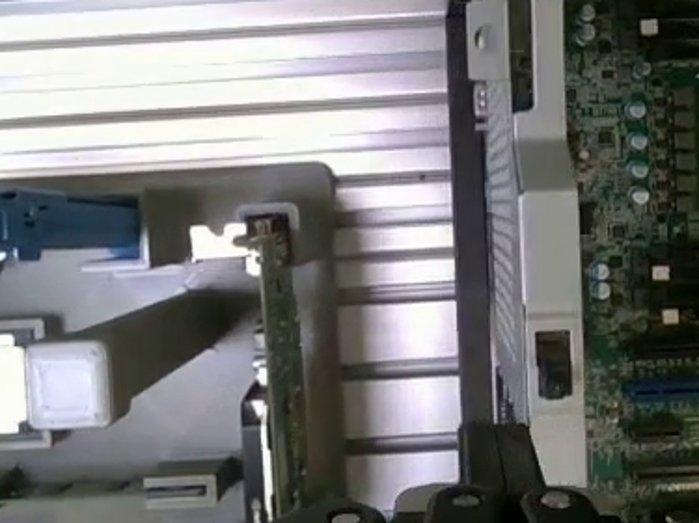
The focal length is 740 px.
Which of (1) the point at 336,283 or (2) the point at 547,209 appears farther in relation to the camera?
(1) the point at 336,283

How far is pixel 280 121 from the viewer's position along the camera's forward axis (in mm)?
382

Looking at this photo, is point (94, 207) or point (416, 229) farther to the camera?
point (416, 229)

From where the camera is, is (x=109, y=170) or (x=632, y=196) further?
(x=109, y=170)

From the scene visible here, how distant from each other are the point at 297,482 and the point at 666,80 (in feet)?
0.846

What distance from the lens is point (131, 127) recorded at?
39.2 centimetres

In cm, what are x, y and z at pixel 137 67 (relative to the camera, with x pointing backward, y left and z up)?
(-39.0, 10.8, 10.0)

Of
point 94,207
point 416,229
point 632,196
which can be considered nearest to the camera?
point 94,207

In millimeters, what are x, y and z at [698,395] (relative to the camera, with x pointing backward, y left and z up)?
(-344, -170, -66)

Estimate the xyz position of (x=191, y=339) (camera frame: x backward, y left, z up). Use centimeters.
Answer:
(-35.5, 7.2, -3.6)

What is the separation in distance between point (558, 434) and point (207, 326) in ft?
0.699

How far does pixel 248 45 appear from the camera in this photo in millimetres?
381

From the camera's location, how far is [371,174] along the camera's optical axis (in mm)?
378

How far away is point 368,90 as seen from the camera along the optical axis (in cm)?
37.5

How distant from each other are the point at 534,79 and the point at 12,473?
33.3 centimetres

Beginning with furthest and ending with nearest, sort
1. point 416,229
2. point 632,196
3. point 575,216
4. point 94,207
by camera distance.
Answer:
point 416,229
point 632,196
point 94,207
point 575,216

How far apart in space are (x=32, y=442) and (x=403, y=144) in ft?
0.776

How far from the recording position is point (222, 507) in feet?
1.295

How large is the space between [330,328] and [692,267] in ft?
0.596

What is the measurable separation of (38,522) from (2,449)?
1.74 inches

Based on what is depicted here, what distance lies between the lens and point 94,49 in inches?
15.41

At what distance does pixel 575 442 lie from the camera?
206mm

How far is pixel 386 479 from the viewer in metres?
0.390
